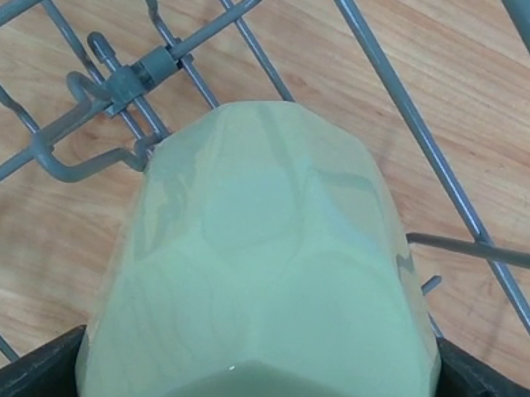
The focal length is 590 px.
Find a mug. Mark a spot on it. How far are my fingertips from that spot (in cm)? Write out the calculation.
Where the fingertips would meet: at (260, 346), depth ≈ 14.9 cm
Mug: at (259, 354), depth ≈ 9.6 cm
Ahead = object depth - fingertip depth = 9.6 - 14.9 = -5.3 cm
Right of the fingertips ≈ 0.2 cm
Down from the fingertips ≈ -0.5 cm
Total distance = sqrt(ahead^2 + right^2 + down^2) = sqrt((-5.3)^2 + 0.2^2 + (-0.5)^2) = 5.3 cm
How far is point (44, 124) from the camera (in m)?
0.241
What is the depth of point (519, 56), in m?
0.286
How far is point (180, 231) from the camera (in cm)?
11.5
